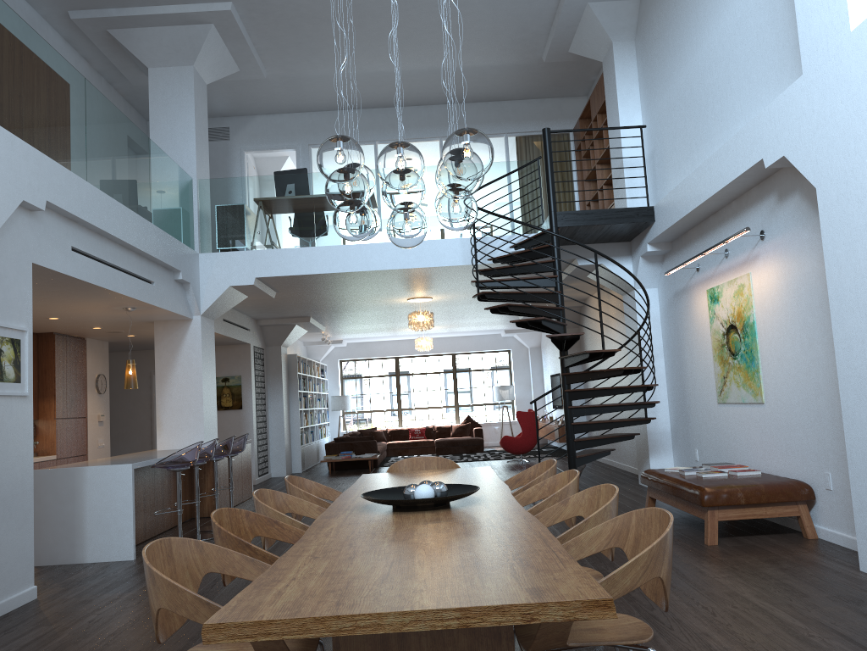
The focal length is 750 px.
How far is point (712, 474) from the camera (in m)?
6.659
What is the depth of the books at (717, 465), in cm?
730.0
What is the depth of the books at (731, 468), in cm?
698.2
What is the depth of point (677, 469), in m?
7.239
